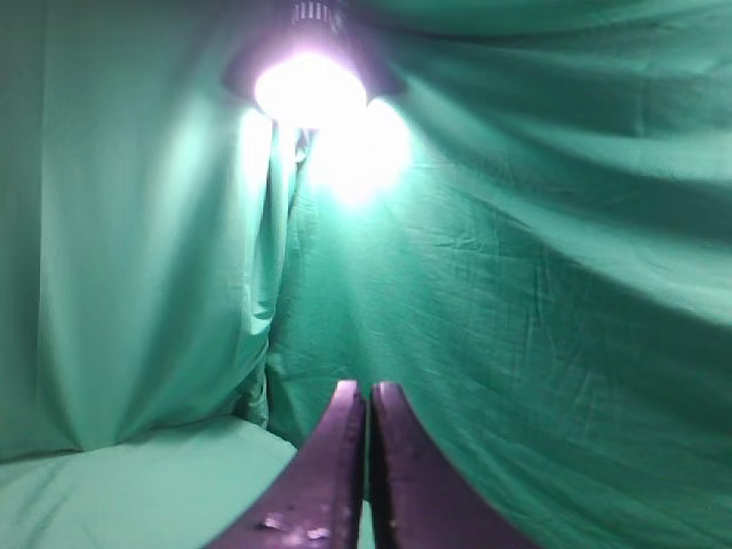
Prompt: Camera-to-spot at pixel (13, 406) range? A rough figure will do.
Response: That's 79 cm.

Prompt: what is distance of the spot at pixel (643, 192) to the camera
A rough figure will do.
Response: Estimated at 65 cm.

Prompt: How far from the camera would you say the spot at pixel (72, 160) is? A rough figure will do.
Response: About 78 cm from the camera.

